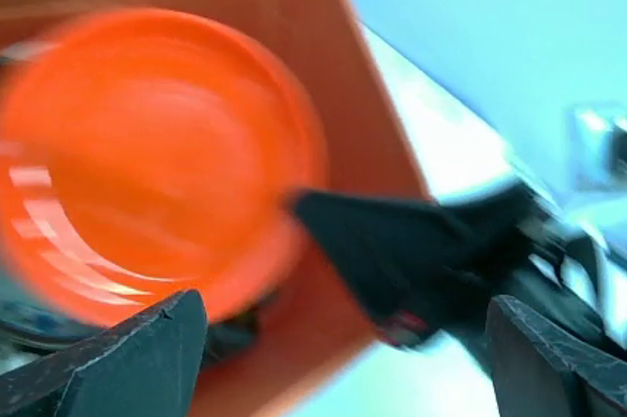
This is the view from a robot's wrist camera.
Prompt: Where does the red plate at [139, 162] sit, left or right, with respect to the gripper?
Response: left

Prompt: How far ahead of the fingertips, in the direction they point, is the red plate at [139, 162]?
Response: 12.2 centimeters

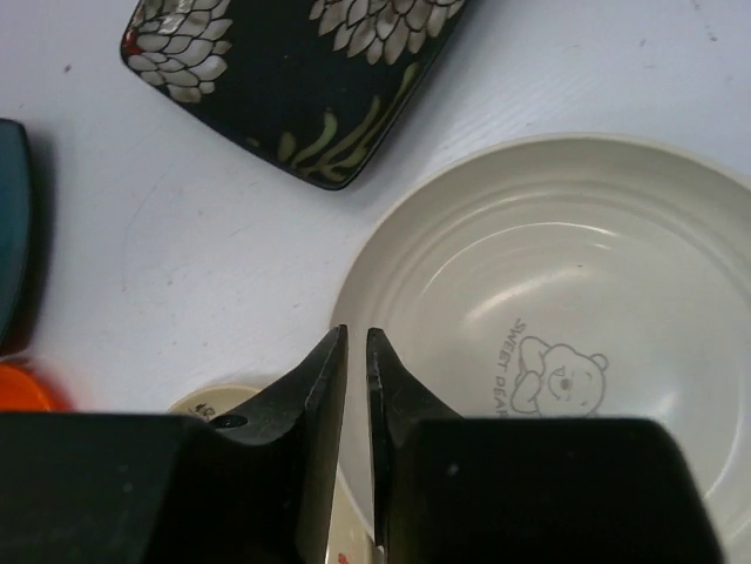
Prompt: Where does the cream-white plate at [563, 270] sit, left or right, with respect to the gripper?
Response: right

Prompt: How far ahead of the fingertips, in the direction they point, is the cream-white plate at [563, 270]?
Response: 5.0 centimeters

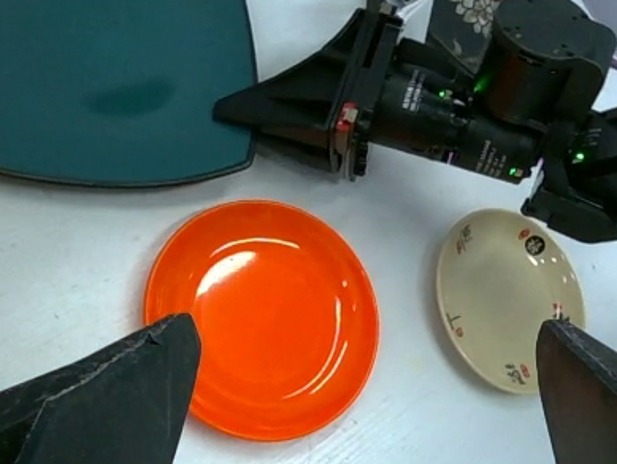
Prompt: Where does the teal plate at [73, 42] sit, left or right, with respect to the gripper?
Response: left

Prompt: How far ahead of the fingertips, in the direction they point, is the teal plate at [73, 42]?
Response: 26.2 centimeters

